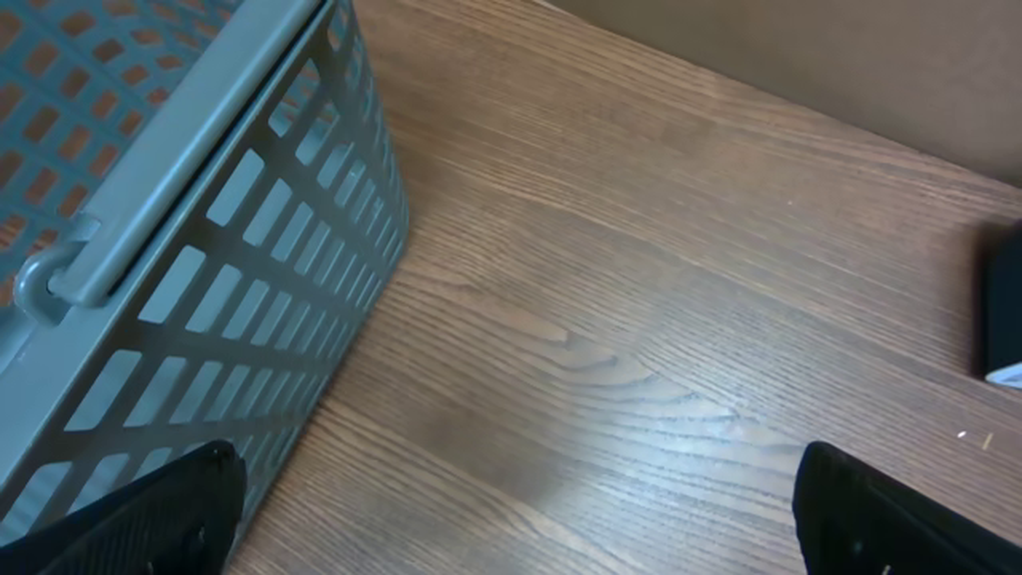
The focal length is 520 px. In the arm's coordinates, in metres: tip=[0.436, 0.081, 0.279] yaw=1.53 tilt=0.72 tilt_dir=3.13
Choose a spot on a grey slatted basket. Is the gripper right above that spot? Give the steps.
Grey slatted basket: pixel (190, 240)
Spot straight below the gripper: (520, 442)
Offset right in the image ≈ -0.093 m
Offset up in the image ≈ 0.058 m
Image right, in the arm's axes = (cos(yaw), sin(yaw)) = (cos(1.53), sin(1.53)) = (0.041, 0.999)
Image up, in the arm's axes = (-sin(yaw), cos(yaw)) = (-0.999, 0.041)
Move = offset right × image right + offset up × image up = -0.093 × (0.041, 0.999) + 0.058 × (-0.999, 0.041) = (-0.062, -0.091) m
New position = tip + move = (0.436, 0.081) + (-0.062, -0.091) = (0.374, -0.010) m
Distance to move = √((-0.062)² + (-0.091)²) = 0.110 m
Lined up (within 0.02 m)? 0.110 ≥ 0.02, so no
